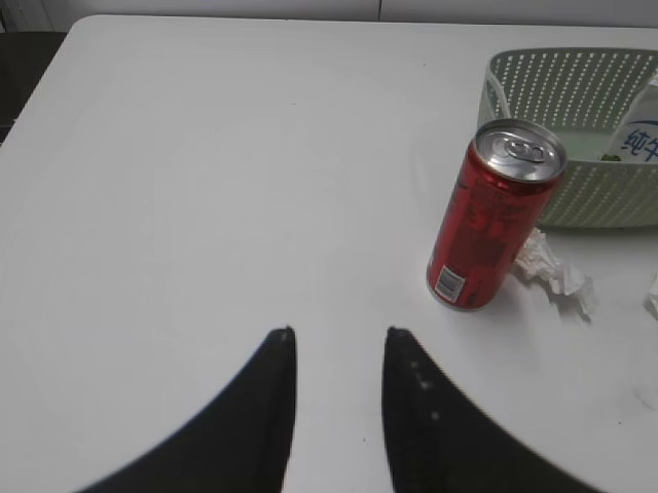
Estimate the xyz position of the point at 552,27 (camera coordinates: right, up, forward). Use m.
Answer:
(0.279, 0.253, 0.637)

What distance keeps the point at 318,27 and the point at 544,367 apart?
1.529ft

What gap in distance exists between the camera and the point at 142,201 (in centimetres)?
43.1

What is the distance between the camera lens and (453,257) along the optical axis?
1.091 ft

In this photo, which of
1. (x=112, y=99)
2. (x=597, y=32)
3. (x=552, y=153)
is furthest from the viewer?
(x=597, y=32)

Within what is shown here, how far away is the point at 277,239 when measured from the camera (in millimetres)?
407

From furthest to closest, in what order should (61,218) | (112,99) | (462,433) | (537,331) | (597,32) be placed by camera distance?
(597,32) → (112,99) → (61,218) → (537,331) → (462,433)

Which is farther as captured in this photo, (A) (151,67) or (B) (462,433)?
(A) (151,67)

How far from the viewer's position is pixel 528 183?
0.884 ft

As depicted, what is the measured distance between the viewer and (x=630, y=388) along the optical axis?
33.1cm

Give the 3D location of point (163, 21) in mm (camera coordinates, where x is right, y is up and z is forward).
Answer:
(-202, 255, 623)

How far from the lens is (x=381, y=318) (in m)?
0.362

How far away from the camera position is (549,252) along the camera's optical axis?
0.359 metres

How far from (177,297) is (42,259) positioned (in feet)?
0.377

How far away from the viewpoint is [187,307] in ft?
1.204

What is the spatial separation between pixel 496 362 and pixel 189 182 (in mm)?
289

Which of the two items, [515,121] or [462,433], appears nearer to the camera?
[462,433]

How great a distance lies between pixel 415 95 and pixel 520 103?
0.108 m

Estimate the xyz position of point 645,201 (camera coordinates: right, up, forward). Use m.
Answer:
(0.227, 0.020, 0.367)

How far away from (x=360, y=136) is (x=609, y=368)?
283mm

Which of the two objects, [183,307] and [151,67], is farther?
[151,67]

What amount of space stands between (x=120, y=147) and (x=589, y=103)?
440mm

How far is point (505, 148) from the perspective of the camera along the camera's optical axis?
0.283 meters
